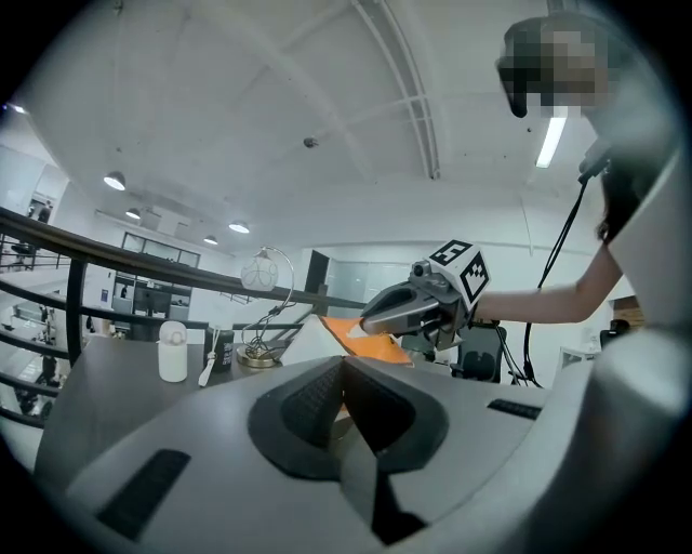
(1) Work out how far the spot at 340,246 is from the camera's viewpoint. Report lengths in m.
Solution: 3.44
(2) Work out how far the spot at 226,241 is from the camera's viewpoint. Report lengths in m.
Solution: 5.12
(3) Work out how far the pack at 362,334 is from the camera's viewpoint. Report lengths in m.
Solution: 0.20
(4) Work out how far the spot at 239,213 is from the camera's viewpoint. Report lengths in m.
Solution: 4.30
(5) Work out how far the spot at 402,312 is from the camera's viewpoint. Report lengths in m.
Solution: 0.20
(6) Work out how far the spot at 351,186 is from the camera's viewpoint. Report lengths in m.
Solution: 3.37
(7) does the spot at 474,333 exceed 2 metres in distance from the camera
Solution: Nope.
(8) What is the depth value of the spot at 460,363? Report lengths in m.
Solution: 1.19
